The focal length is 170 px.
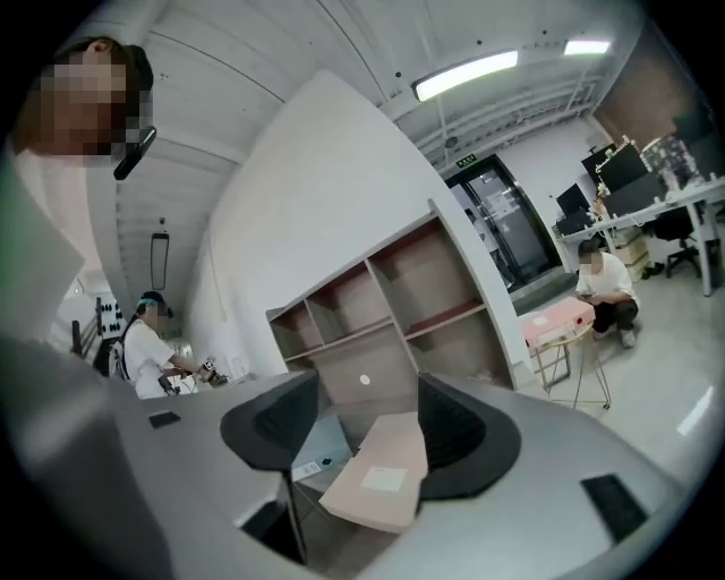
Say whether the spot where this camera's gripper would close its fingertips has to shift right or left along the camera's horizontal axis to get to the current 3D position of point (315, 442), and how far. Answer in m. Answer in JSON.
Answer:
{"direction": "left", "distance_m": 0.164}

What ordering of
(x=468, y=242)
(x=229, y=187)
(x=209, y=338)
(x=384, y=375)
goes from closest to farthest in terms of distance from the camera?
(x=468, y=242)
(x=384, y=375)
(x=229, y=187)
(x=209, y=338)

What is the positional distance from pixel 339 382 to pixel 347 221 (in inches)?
30.16

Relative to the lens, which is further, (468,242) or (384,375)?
(384,375)

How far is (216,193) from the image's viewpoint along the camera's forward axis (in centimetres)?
135.4

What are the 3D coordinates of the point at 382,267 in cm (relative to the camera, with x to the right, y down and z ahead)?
(5.9, -7.4, 62.1)

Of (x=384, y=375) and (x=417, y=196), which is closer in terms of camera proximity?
(x=417, y=196)

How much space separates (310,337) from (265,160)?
4.125ft

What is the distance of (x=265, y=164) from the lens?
37.66 inches

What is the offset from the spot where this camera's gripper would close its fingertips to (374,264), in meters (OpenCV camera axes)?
(0.034, -0.132, 0.457)

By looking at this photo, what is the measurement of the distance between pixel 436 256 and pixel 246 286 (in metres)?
1.27

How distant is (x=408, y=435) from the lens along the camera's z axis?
0.36 m

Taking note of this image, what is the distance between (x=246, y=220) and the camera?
1.08m

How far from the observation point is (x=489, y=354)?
0.49m

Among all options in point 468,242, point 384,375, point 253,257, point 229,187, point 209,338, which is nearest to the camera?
point 468,242

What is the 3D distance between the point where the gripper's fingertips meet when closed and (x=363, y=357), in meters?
0.66

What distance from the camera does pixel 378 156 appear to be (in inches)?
24.16

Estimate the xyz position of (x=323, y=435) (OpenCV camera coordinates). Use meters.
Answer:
(-0.149, 0.513, 0.480)

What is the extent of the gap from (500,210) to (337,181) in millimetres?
2870

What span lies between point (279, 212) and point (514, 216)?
3236mm

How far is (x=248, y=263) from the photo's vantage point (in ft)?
3.56

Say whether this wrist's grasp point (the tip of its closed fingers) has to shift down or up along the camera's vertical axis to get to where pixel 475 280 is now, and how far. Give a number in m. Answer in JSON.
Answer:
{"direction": "up", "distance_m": 0.073}

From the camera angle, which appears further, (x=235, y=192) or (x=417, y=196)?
(x=235, y=192)

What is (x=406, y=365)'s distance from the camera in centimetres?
63.3

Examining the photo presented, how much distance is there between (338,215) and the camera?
0.72 m

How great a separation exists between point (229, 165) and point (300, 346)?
5.899 feet

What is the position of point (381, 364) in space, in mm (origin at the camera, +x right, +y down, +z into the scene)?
(62, 318, 681)
